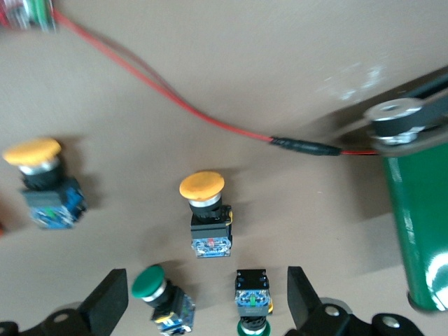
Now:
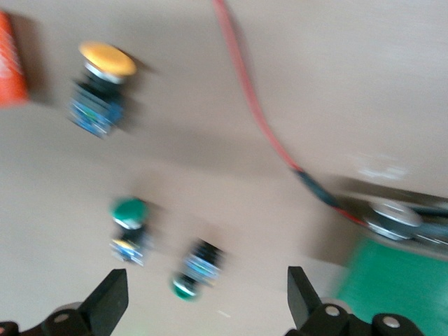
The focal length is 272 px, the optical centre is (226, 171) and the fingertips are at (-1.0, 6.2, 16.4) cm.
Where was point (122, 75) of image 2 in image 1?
[52, 158]
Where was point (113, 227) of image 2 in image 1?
[149, 307]
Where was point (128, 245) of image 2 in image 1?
[168, 317]
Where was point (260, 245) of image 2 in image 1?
[299, 240]
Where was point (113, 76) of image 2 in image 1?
[44, 164]
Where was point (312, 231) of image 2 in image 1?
[338, 192]
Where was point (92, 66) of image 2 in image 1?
[22, 166]
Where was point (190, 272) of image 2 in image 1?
[246, 310]
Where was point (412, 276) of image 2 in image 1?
out of view
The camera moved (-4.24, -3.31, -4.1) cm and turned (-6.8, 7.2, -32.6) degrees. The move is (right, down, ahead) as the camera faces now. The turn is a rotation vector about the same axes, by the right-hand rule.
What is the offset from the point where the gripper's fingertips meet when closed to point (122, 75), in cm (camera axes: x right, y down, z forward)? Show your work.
In image 1: (52, 158)
Lens distortion: small
With the camera's turn undone = (52, 158) rotated by (6.8, -7.2, 32.6) degrees = (43, 10)
Shift in x = 43 - 122 = -79 px
Pixels from centre = 43 - 226 = -183 px
Depth = (focal length * move right - pixels from centre * move ahead) / shift = (272 * (-4.24) - (-183) * (-4.1)) / (-79) = (-1153.28 - 750.3) / (-79) = -1903.58 / (-79) = 24.1 cm
Right of the camera = (x - centre x) * depth / focal length = (122 - 226) * 24.1 / 272 = -9.2 cm
Down from the camera = (y - centre y) * depth / focal length = (75 - 171) * 24.1 / 272 = -8.5 cm
Offset = (right, down, depth) - fingertips = (-9.2, -8.5, 24.1) - (-1.0, 6.2, 16.4) = (-8.2, -14.7, 7.7) cm
Between the fingers? no
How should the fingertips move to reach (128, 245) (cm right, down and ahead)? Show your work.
In image 1: (168, 317)
Lens distortion: small
With the camera's turn undone = (168, 317) rotated by (6.8, -7.2, 32.6) degrees = (74, 223)
Shift in x = 74 - 128 = -54 px
Pixels from centre = 74 - 226 = -152 px
Depth = (focal length * move right - pixels from centre * move ahead) / shift = (272 * (-4.24) - (-152) * (-4.1)) / (-54) = (-1153.28 - 623.2) / (-54) = -1776.48 / (-54) = 32.9 cm
Right of the camera = (x - centre x) * depth / focal length = (128 - 226) * 32.9 / 272 = -11.9 cm
Down from the camera = (y - centre y) * depth / focal length = (245 - 171) * 32.9 / 272 = 9.0 cm
Offset = (right, down, depth) - fingertips = (-11.9, 9.0, 32.9) - (-1.0, 6.2, 16.4) = (-10.9, 2.8, 16.5) cm
Between the fingers? no
